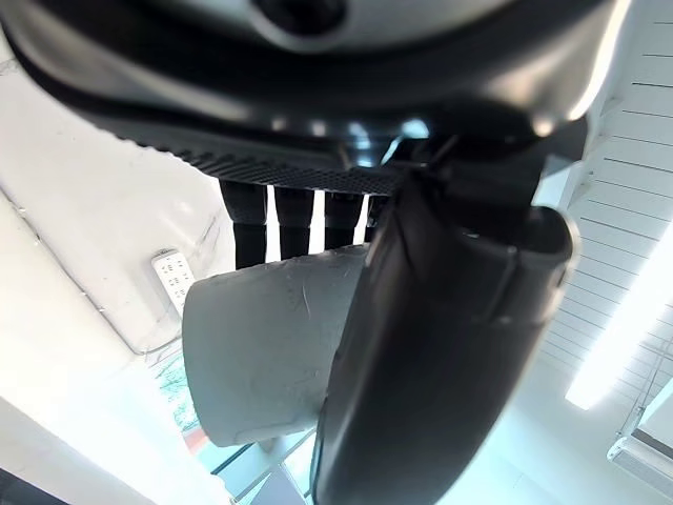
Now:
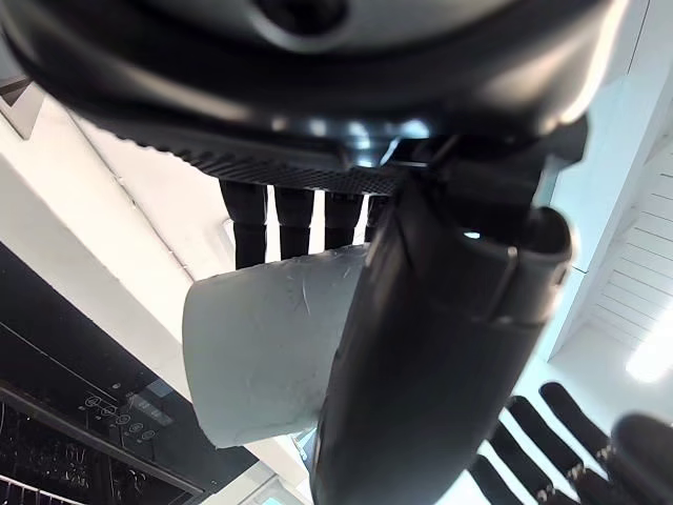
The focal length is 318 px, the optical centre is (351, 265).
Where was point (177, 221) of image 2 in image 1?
[93, 259]
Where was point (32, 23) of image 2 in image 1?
on the gripper
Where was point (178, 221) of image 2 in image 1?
[94, 259]
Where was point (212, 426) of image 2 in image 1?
moved
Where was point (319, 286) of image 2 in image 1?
moved
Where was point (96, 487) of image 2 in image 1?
out of view
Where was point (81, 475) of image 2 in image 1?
out of view
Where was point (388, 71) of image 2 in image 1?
on the gripper
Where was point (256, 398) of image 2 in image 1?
moved
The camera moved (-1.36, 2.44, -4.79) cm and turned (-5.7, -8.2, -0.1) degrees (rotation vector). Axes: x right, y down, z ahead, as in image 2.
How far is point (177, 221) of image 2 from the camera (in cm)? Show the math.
Match in image 1: (93, 259)
Lens distortion: small
Corrected for the turn = (93, 259) rotated by (5.7, 8.2, 0.1) degrees = (160, 229)
Shift in x = 160 - 177 = -17 px
Pixels from centre = 160 - 351 = -191 px
Depth = (focal length * move right - pixels from centre * move ahead) / shift = (318 * (-1.36) - (-191) * (-4.79)) / (-17) = (-432.48 - 914.89) / (-17) = -1347.37 / (-17) = 79.3 cm
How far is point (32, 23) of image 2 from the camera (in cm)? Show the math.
Match in image 1: it moves with the camera, so can't triangulate
Depth: about 3.9 cm
